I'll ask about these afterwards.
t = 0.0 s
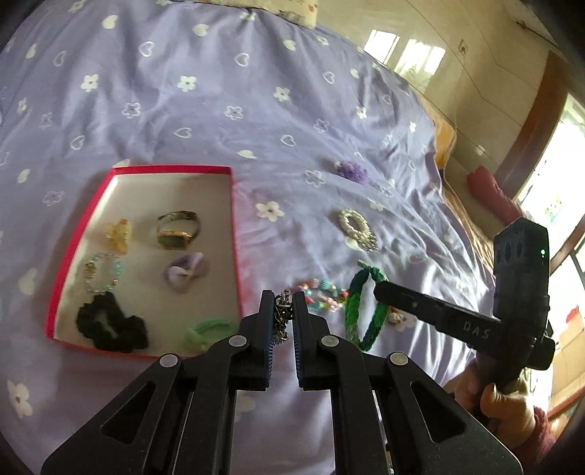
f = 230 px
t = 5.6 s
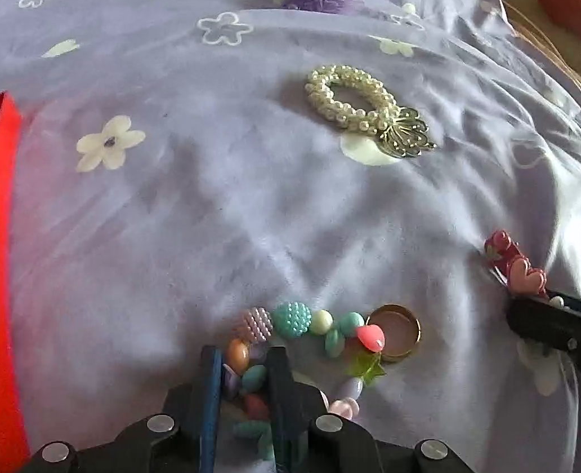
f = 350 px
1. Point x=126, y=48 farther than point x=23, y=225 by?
Relative to point x=23, y=225, point x=126, y=48 is further back by 8.5 centimeters.
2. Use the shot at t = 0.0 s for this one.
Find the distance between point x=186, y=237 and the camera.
Point x=186, y=237 lies at roughly 24.8 centimeters from the camera.
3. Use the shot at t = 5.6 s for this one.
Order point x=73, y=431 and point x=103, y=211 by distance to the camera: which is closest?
From the camera's viewpoint, the closer of point x=73, y=431 and point x=103, y=211 is point x=73, y=431.
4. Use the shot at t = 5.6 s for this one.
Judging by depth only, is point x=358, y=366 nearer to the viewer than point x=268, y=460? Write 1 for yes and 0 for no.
0
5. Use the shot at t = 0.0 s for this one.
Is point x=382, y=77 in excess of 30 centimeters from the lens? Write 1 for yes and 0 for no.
1
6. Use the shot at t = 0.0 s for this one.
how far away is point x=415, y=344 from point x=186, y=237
Between point x=186, y=237 and point x=415, y=344, the distance is 31.6 centimeters.
